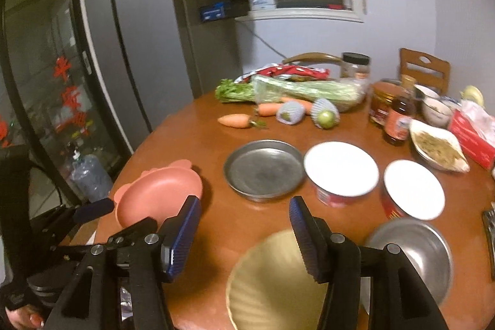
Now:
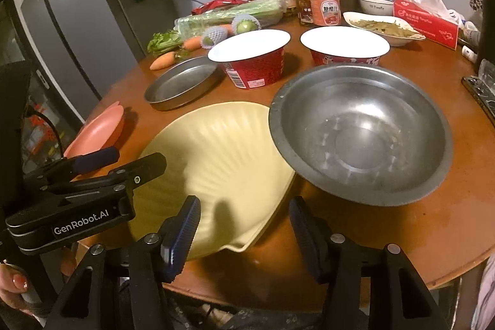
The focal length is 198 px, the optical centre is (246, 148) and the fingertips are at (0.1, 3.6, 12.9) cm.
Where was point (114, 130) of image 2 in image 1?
[186, 199]
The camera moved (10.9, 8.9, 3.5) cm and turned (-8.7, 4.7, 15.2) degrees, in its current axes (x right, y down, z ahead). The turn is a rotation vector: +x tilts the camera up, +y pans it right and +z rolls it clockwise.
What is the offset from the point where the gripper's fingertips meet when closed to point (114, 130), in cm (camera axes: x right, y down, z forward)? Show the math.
Match in image 1: (186, 199)
Lens distortion: too large to triangulate
Depth ≈ 23.4 cm
Right of the camera ≈ -18.7 cm
Down from the camera ≈ -2.6 cm
Offset = (right, down, depth) - fingertips = (-18.7, -2.6, 23.4) - (0.1, 3.6, 12.9) = (-18.8, -6.2, 10.5) cm
Between the fingers? no
